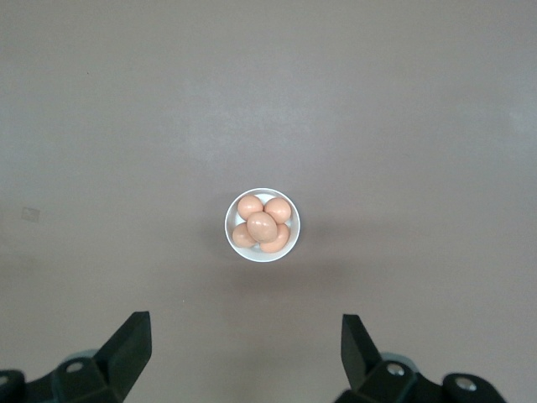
In the direction the gripper is pointing, would moving 80 cm leave the fingertips short of the bowl at (252, 253)? Yes or no? Answer: no
What should the robot do to move the bowl at (252, 253) to where the top egg at (250, 205) is? Give the distances along the camera's left/right, up/down and forward/back. Answer: left by 0.3 cm, up by 8.0 cm, back by 2.1 cm
